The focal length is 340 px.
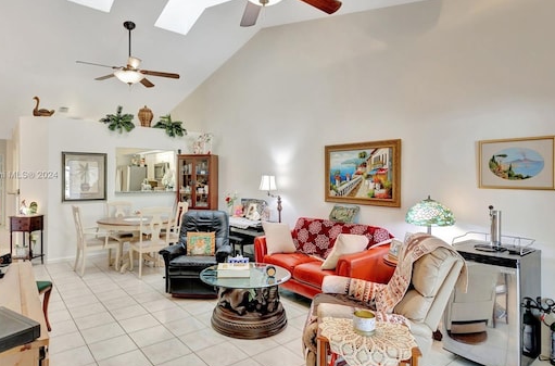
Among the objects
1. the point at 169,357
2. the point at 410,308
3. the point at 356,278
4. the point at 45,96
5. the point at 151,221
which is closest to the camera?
the point at 410,308

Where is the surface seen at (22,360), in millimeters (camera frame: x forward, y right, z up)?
(1339, -1010, -699)

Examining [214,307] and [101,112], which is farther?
[101,112]

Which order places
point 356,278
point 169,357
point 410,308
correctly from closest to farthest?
point 410,308, point 169,357, point 356,278

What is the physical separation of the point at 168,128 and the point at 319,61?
3.40m

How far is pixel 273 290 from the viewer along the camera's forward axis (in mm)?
3274

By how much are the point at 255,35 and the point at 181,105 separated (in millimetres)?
2568

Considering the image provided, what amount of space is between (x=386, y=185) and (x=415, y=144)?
565mm

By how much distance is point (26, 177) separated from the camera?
5361 millimetres

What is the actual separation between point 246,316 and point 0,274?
190 cm

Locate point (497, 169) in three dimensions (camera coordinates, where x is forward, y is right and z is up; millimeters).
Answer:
(3194, 2003, 121)

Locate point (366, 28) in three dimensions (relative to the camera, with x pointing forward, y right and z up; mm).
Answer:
(4189, 1083, 1886)

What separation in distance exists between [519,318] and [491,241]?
2.05 feet

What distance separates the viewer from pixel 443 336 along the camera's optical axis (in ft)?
9.57

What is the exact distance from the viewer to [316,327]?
7.41 feet

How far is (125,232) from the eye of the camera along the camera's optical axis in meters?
5.37

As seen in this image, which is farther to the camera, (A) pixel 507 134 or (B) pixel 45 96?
(B) pixel 45 96

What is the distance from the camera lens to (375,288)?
2.84m

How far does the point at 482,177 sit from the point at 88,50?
5.58 meters

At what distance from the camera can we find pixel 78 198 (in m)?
5.75

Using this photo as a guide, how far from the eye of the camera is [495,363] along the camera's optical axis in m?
2.62

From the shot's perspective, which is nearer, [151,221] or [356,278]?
[356,278]

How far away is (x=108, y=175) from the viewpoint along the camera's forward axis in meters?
6.01
